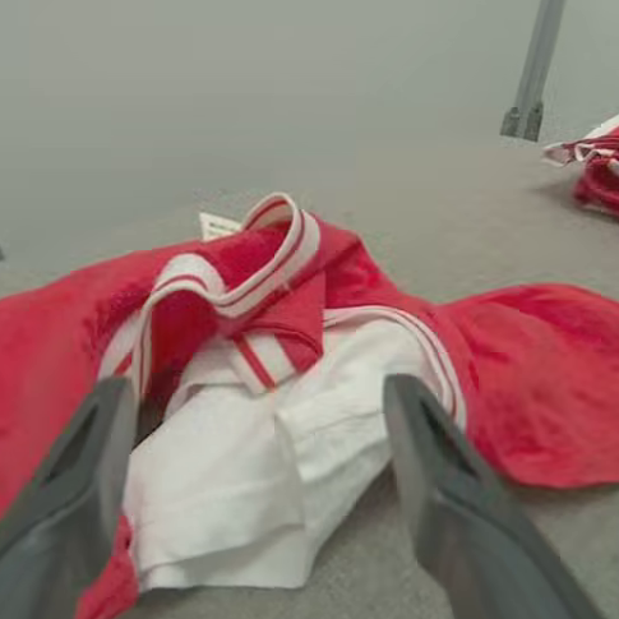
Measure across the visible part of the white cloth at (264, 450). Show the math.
Physical size ≈ 10.2 cm
Opposite edges: (179, 588), (342, 326)
Size in the image = √((342 - 179)² + (588 - 326)²) = 309 px
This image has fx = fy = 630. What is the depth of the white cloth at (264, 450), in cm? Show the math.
Distance = focal length · physical size / size in the image = 630 · 10.2 / 309 = 20.8 cm
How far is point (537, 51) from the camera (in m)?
1.094
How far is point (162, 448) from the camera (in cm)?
20.0
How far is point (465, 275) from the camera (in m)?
0.361
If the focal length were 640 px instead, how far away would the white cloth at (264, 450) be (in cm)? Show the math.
Distance = focal length · physical size / size in the image = 640 · 10.2 / 309 = 21.1 cm
